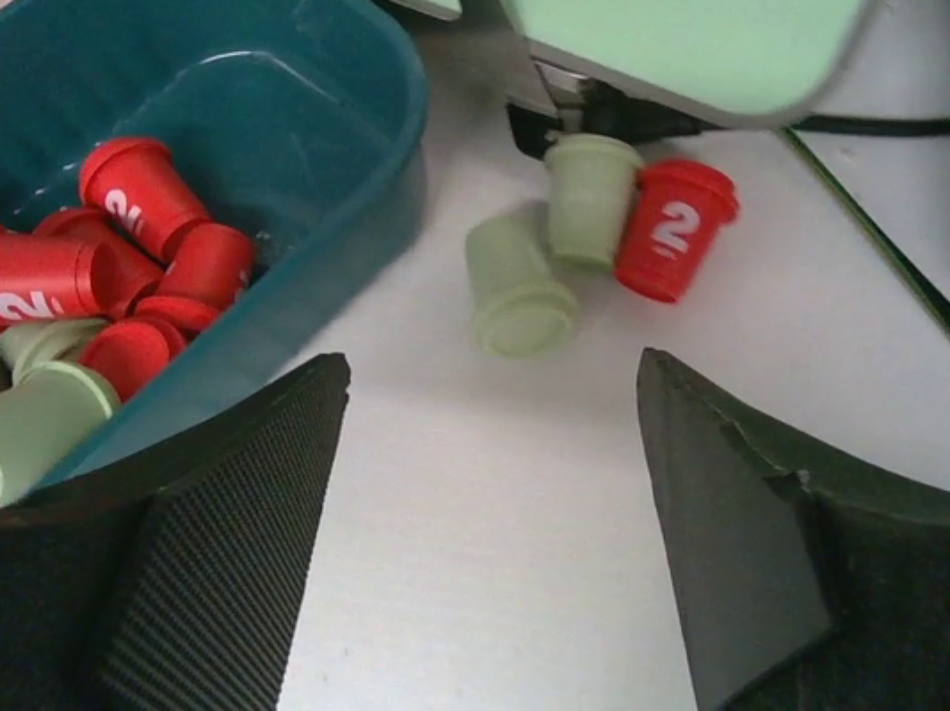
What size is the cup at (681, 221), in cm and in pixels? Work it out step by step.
Real size ≈ 4.8 cm
Edge pixels: (659, 301), (698, 162)
Apparent size = √((698 − 659)² + (301 − 162)²) = 144 px
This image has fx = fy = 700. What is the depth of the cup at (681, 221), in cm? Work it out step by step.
Depth = focal length × real size / apparent size = 700 × 4.8 / 144 = 23.3 cm
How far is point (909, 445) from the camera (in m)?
0.221
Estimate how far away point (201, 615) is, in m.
0.080
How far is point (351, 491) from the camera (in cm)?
23.3
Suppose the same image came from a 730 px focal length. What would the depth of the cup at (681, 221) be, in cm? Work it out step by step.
Depth = focal length × real size / apparent size = 730 × 4.8 / 144 = 24.3 cm
